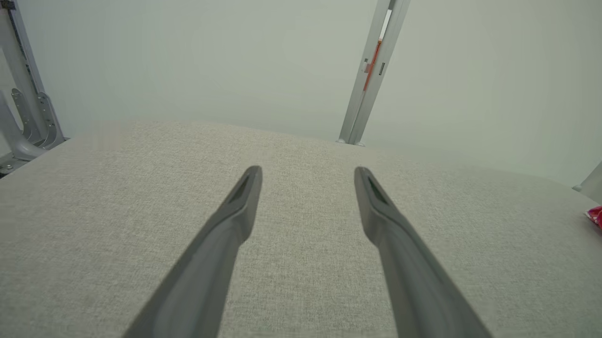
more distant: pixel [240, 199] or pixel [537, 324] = Pixel [537, 324].
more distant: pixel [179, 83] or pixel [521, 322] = Pixel [179, 83].
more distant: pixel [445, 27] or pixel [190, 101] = Pixel [190, 101].
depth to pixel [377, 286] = 204 mm.
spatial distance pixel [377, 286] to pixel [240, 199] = 182 mm.
